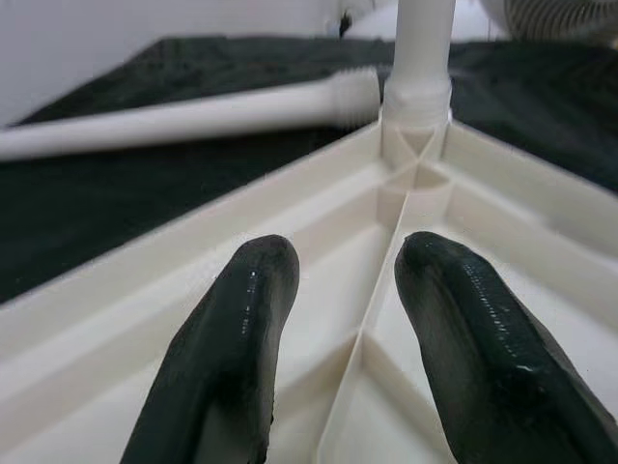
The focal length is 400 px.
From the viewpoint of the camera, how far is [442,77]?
9.87 inches

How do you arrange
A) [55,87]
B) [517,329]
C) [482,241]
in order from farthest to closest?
[55,87] → [482,241] → [517,329]

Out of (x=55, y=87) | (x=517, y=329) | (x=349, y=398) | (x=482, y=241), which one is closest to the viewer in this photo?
(x=517, y=329)

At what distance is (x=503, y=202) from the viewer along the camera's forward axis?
0.24m

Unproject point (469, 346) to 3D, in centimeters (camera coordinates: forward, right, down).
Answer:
(6.2, 2.5, 1.8)

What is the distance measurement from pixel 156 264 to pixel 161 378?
0.577 ft

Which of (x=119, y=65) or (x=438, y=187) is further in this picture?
(x=119, y=65)

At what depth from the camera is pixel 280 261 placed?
0.271 feet

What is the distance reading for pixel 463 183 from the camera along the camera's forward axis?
258 millimetres

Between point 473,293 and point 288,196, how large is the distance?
200 mm

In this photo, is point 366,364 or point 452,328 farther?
point 366,364

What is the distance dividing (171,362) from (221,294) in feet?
0.04

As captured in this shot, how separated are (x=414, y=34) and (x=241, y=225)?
0.509 feet

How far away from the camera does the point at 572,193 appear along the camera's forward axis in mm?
216

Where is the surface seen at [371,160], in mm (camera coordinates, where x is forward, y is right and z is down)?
(291, 44, -52)

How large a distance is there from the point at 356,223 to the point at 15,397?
204 millimetres

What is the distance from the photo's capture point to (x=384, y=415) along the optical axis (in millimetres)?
168

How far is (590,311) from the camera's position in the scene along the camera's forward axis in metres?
0.20

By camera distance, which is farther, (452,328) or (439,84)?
(439,84)

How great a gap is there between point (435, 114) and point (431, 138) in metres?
0.02

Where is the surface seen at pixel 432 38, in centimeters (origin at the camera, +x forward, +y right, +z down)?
(23.3, 7.2, -11.5)

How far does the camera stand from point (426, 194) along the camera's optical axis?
0.26 meters

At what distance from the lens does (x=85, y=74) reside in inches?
18.16
